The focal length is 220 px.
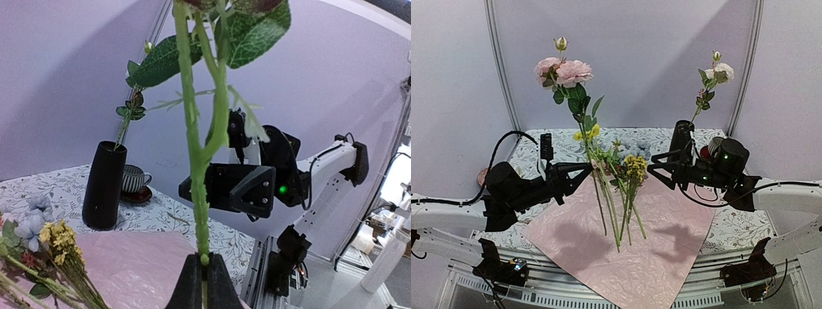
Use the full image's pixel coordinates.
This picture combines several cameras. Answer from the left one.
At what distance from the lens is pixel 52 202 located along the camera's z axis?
0.496m

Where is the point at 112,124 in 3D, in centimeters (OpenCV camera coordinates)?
(-38.4, -11.3, 85.9)

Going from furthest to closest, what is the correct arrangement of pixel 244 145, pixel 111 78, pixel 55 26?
1. pixel 111 78
2. pixel 55 26
3. pixel 244 145

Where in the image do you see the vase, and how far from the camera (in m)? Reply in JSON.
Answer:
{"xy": [104, 185], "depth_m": 0.465}

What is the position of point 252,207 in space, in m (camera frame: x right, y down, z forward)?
(0.054, 0.063, 0.237)

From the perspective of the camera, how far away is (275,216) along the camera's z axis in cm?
75.9

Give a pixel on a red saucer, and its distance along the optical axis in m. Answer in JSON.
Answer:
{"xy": [138, 195], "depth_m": 0.707}

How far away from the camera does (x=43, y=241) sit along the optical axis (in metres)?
0.283

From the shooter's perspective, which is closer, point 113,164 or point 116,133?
point 113,164

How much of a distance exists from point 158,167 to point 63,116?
1.419 ft

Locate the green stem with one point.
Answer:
(199, 193)

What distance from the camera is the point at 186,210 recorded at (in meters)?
0.760

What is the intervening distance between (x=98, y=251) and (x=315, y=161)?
507 millimetres

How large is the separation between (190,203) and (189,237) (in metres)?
0.240

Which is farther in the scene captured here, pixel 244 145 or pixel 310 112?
pixel 310 112

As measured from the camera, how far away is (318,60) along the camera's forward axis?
0.646 metres

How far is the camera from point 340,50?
2.011 ft

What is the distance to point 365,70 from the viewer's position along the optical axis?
0.588m

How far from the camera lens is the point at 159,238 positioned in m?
0.546

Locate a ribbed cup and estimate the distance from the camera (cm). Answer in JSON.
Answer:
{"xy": [133, 179], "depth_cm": 68.5}

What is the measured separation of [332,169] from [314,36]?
50.8 centimetres
